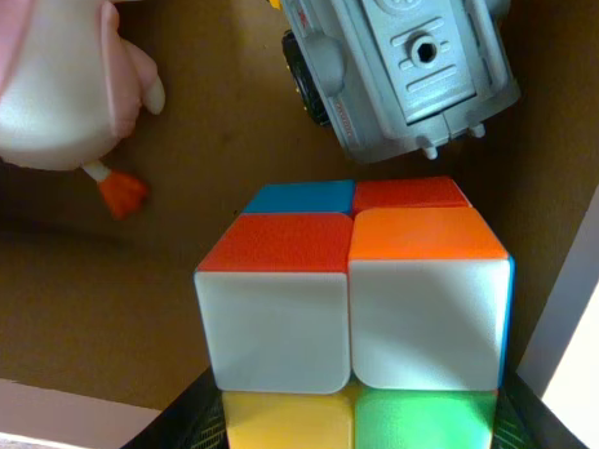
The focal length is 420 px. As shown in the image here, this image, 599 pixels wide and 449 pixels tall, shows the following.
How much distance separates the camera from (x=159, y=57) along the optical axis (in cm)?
16.4

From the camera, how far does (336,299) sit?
0.06 meters

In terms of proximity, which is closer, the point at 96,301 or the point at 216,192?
the point at 96,301

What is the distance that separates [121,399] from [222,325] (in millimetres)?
52

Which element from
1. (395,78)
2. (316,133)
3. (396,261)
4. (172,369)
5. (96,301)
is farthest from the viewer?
(316,133)

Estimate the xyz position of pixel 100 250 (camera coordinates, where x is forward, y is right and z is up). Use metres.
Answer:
(0.183, -0.082, -0.011)

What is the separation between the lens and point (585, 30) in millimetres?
96

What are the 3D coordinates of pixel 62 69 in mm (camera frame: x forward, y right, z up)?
(123, -66, 44)

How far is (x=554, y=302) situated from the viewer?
8.5 cm

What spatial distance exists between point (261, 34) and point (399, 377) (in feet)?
0.45

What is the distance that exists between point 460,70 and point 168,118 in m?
0.12

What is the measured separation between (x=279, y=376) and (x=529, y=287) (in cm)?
6.4

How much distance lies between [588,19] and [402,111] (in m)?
0.05

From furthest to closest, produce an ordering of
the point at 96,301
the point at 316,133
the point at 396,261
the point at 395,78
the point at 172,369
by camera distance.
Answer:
the point at 316,133 > the point at 96,301 > the point at 172,369 > the point at 395,78 > the point at 396,261

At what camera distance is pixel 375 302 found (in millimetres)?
64

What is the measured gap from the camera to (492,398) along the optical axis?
67 mm

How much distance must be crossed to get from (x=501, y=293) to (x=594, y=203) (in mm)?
36

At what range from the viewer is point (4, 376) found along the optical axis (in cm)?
10.4

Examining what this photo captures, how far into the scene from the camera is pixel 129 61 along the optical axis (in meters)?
0.14

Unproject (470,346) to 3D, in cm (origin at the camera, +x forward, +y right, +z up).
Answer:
(6.5, 2.7, -2.0)

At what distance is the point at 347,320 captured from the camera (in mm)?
66

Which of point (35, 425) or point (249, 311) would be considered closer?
point (249, 311)

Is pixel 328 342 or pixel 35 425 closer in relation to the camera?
pixel 328 342
